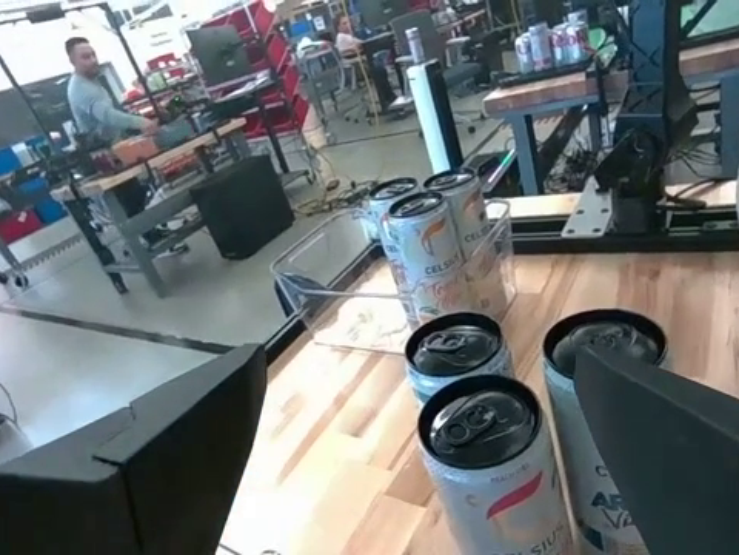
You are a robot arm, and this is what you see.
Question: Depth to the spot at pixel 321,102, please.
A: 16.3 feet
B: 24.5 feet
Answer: A

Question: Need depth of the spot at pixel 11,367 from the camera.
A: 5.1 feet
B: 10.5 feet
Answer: B

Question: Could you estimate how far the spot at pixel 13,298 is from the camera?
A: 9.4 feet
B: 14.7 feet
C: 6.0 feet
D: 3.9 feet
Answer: B

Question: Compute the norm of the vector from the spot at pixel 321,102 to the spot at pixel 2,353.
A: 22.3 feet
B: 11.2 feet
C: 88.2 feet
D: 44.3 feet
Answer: B

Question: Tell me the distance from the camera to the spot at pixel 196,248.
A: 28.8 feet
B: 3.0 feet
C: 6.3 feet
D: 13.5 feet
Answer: D

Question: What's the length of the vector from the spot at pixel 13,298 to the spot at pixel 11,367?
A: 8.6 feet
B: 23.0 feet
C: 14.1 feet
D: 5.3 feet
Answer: D

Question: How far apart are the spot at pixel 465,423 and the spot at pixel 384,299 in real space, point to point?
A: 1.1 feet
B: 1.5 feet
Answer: A

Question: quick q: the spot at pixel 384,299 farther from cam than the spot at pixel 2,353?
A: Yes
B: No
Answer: B

